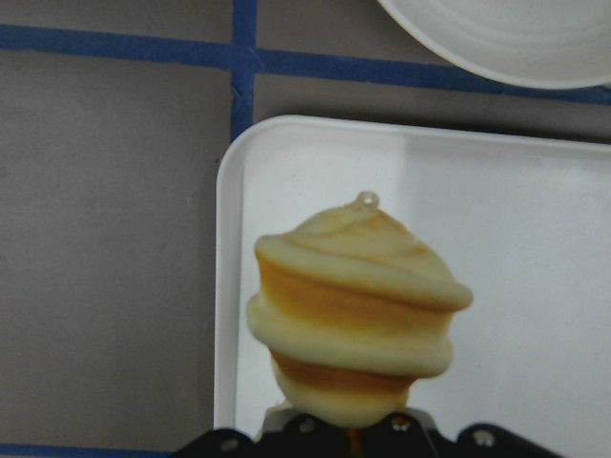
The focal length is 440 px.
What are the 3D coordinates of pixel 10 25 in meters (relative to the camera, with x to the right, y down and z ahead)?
(-0.124, -0.085, 0.184)

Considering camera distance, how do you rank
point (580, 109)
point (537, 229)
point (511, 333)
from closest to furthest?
point (580, 109) < point (537, 229) < point (511, 333)

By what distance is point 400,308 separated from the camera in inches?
4.44

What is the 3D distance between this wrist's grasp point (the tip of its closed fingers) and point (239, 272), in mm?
90

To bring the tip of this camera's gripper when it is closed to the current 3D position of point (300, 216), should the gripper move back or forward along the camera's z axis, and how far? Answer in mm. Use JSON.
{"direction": "forward", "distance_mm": 58}

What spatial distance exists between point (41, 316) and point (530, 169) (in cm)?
26.3

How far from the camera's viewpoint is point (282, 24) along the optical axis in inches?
7.34

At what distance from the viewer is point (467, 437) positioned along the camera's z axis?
106 mm

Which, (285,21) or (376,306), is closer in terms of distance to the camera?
(376,306)

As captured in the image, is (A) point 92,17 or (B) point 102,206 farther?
(B) point 102,206

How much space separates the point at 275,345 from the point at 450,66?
0.148 m

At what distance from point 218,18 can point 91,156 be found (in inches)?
3.39

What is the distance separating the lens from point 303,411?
0.114 m

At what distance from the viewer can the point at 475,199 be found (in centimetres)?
21.7

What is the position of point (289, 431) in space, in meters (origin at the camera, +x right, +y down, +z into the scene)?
(-0.004, 0.051, 0.112)

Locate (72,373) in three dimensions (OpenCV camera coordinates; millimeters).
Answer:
(-135, 83, 254)

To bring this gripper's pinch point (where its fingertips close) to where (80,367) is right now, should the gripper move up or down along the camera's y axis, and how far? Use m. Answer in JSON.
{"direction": "down", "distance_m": 0.022}

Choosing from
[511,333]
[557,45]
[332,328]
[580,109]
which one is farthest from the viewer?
[511,333]

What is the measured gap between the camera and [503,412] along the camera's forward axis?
270 mm

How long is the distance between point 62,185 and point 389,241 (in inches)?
6.66

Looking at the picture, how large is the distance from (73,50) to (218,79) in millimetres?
62

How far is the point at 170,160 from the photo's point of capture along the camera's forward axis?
208 millimetres

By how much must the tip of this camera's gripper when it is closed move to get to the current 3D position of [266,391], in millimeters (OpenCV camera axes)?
(-36, 38, 100)

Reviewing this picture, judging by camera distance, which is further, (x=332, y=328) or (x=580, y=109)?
(x=580, y=109)

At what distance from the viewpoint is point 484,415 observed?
271 mm

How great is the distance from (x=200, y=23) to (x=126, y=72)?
0.039 m

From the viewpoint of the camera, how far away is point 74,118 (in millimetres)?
199
